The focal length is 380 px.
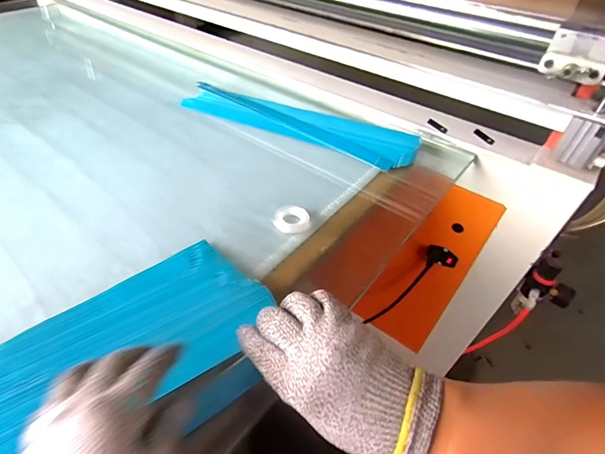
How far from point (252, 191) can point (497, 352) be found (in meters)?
1.11

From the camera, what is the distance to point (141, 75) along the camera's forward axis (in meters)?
0.77

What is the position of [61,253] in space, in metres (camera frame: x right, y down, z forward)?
(-0.279, 0.031, 0.416)

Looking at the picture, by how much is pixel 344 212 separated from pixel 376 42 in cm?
38.1

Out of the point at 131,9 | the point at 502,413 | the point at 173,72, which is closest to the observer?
the point at 502,413

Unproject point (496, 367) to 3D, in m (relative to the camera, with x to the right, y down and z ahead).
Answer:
(0.602, 0.442, 1.260)

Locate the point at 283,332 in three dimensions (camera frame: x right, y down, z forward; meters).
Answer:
(-0.014, 0.071, 0.256)

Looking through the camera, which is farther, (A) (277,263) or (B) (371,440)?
(A) (277,263)

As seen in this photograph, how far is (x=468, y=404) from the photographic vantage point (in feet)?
0.86

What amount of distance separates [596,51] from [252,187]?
17.99 inches

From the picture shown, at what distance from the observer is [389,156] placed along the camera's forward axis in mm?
600

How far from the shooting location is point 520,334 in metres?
1.29

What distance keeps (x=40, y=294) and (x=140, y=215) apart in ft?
0.48

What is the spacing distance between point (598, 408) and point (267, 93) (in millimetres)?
742

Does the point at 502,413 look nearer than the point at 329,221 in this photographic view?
Yes

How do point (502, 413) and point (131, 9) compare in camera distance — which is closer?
point (502, 413)

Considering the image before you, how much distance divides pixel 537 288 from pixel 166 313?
677 millimetres

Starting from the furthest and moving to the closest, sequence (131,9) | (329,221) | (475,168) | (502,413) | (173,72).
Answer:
(131,9), (173,72), (475,168), (329,221), (502,413)

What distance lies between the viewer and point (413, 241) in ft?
2.60

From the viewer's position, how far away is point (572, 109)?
56.2 cm

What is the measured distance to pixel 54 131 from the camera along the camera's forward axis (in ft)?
1.94

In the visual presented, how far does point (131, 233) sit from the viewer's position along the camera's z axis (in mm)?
451

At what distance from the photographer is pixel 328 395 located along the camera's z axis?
9.13 inches
